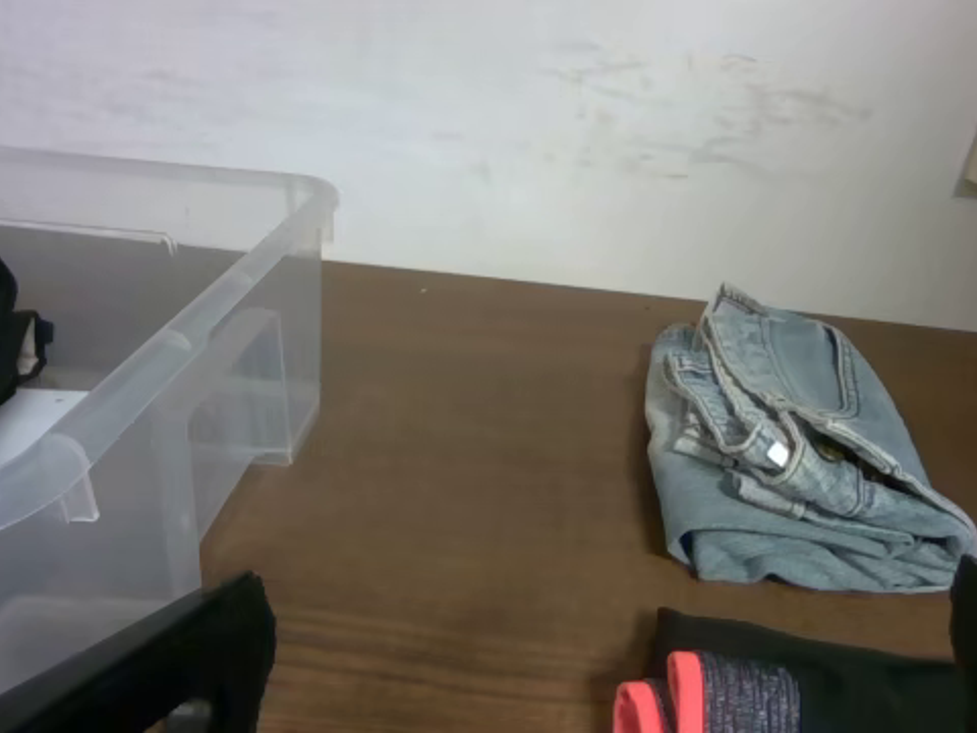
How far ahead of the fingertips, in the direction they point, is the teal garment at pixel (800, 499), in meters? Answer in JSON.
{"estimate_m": 0.219}
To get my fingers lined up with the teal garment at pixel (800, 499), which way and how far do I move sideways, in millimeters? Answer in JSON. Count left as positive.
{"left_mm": -114}
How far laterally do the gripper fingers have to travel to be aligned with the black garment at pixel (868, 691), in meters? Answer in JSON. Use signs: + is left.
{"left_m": -0.106}
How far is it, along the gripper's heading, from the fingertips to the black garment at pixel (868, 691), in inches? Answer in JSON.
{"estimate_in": 4.0}
